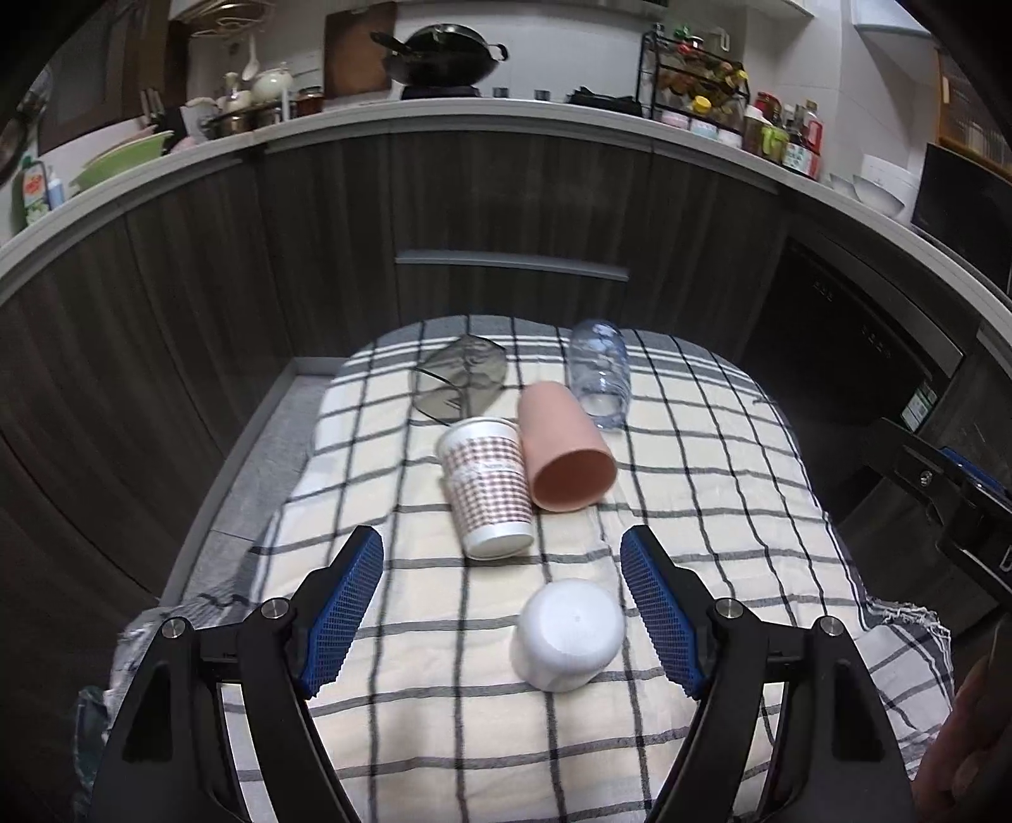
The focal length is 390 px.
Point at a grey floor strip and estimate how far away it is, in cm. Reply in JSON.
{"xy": [253, 482], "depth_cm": 88.3}
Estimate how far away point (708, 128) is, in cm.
77.1
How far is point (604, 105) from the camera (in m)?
0.729
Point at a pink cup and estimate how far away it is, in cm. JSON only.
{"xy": [563, 453], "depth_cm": 28.2}
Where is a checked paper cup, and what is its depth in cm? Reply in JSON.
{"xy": [487, 485], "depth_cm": 27.3}
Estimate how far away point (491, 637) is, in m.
0.246
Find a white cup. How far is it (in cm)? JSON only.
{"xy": [568, 635], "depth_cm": 18.7}
